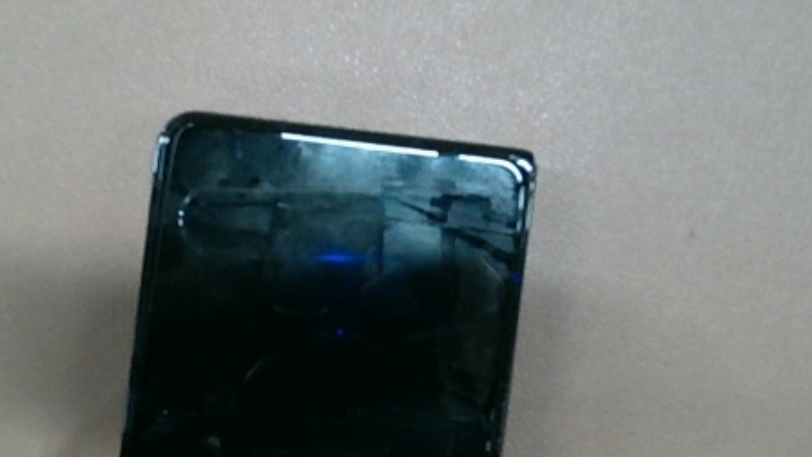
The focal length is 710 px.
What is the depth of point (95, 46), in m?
0.139
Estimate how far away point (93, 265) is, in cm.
14.0
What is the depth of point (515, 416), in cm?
13.8
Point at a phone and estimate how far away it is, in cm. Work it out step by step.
Pixel: (328, 303)
Opposite edges: (131, 373), (505, 417)
Apparent span = √((505 - 131)² + (417 - 373)²) = 377 px
True span ≈ 6.9 cm
Distance = focal length × true span / apparent span = 710 × 6.9 / 377 = 13.0 cm
